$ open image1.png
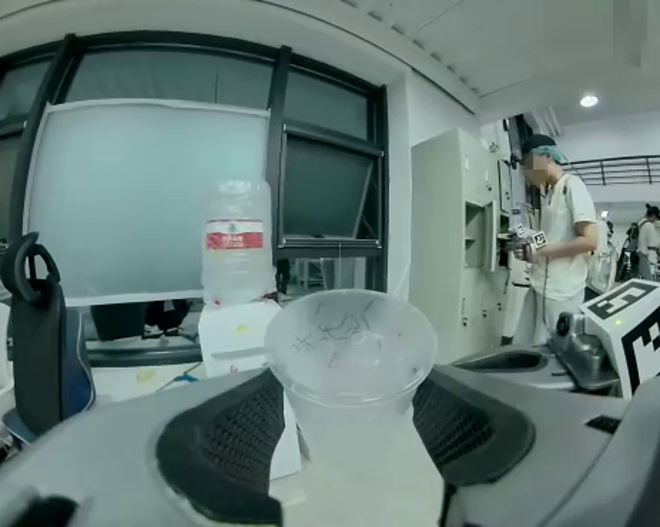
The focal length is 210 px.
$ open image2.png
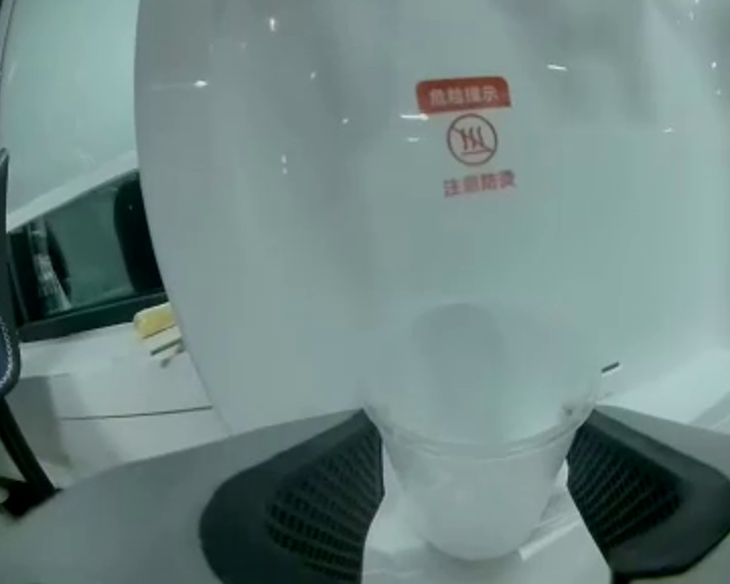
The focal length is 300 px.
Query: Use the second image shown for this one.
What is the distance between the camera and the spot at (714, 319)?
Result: 0.11 meters
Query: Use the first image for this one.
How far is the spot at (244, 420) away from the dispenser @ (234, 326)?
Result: 0.68 meters
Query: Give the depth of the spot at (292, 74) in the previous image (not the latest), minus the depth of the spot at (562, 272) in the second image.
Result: 1.33 meters
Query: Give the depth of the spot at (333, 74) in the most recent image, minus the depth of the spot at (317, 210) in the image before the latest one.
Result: -1.58 meters
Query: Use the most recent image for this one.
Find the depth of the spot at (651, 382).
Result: 0.12 meters
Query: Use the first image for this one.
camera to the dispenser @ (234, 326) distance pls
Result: 0.67 meters
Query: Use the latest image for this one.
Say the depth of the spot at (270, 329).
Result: 0.12 meters
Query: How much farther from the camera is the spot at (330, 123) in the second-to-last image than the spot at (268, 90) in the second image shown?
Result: 1.54 meters
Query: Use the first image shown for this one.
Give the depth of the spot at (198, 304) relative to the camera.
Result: 1.98 meters
